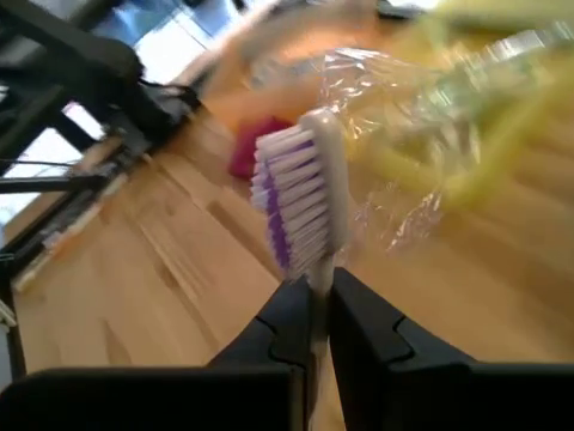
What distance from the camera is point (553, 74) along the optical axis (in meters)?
0.39

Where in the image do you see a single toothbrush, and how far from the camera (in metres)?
(301, 204), 0.079 metres

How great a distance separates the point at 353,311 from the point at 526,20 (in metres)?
0.51

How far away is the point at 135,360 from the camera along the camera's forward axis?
0.43 m

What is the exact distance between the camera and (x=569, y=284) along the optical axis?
298 mm

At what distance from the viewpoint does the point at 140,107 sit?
64.5 cm

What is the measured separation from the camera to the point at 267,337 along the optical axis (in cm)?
6.6

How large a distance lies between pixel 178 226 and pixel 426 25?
1.347ft

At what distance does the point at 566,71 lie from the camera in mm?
370

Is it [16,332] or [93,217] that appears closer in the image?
[16,332]

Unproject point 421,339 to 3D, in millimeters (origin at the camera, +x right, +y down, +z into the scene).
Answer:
(23, 21, 65)

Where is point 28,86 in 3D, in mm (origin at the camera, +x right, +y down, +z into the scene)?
(-656, -325, 964)

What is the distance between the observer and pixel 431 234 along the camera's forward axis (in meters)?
0.37

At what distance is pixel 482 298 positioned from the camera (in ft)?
1.05

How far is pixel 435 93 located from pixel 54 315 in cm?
57.3

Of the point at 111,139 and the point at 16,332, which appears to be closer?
the point at 16,332

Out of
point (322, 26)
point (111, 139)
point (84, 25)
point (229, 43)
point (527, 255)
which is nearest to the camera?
point (527, 255)

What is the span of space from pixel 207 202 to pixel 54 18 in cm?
36.8
